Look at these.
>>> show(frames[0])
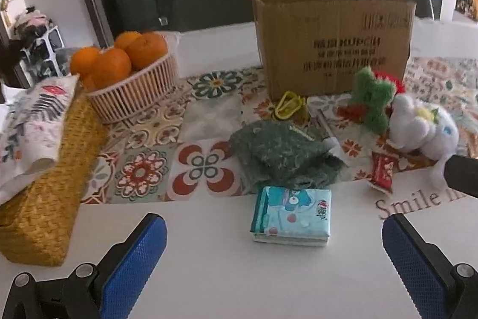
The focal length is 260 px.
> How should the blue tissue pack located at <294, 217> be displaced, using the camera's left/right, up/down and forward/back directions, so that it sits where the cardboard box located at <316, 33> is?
37 mm to the right, 211 mm up, 99 mm forward
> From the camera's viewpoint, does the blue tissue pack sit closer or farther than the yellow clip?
Closer
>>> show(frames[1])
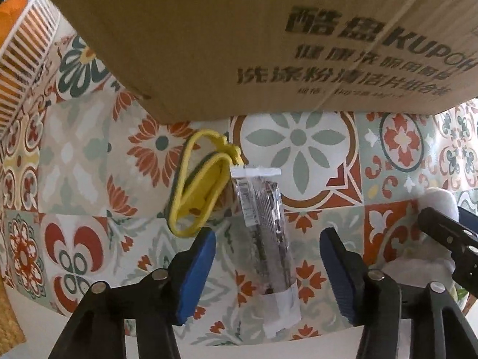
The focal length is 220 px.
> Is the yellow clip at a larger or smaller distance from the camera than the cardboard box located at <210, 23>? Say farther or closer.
Farther
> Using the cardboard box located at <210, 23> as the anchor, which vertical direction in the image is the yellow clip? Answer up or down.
Down
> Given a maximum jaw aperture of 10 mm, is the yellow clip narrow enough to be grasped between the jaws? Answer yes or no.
No
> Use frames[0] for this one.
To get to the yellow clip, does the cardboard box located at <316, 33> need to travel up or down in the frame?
Down
